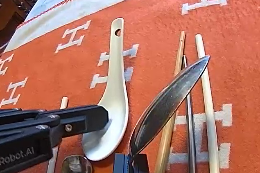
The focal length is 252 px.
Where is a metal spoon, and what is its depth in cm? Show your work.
Location: (168, 102)
Edge pixels: (156, 96), (175, 111)
Span in pixels = sqrt((175 - 156)**2 + (111 - 96)**2) = 24 px
Real span ~ 1.2 cm
Depth = focal length * real span / span in pixels = 252 * 1.2 / 24 = 12.6 cm
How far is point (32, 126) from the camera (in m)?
0.134
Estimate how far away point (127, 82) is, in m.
0.218
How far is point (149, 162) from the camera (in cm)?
16.7
